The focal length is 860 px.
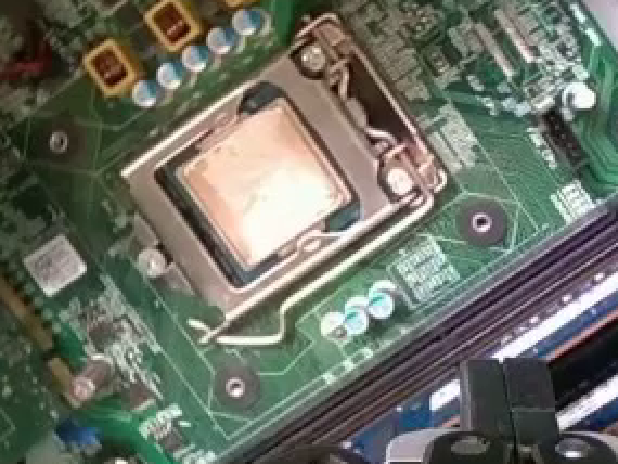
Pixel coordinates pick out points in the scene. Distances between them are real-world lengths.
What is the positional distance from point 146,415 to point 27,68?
0.091m

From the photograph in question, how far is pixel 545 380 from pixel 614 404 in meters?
0.044

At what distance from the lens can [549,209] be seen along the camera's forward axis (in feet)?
0.668

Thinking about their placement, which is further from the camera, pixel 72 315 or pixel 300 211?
pixel 72 315

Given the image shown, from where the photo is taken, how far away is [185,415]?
0.230m

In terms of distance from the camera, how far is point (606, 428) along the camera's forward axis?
0.185m

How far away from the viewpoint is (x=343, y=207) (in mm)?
208

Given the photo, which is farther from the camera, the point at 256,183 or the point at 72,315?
the point at 72,315

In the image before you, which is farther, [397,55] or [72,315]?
[72,315]

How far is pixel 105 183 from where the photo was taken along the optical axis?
222mm

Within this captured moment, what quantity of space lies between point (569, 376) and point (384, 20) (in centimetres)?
9.3

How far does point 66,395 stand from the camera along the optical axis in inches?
8.72

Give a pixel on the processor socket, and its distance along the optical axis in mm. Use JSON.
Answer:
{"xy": [272, 183], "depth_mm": 209}

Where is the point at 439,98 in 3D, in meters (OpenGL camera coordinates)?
(0.031, 0.032, -0.203)

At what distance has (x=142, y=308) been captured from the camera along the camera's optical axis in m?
0.227

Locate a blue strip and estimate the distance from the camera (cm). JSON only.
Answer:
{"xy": [588, 308], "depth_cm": 18.4}

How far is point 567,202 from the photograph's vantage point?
203 millimetres

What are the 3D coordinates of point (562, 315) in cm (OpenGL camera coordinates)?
(5.7, -1.9, -19.1)

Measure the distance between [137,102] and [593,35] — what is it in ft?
0.358
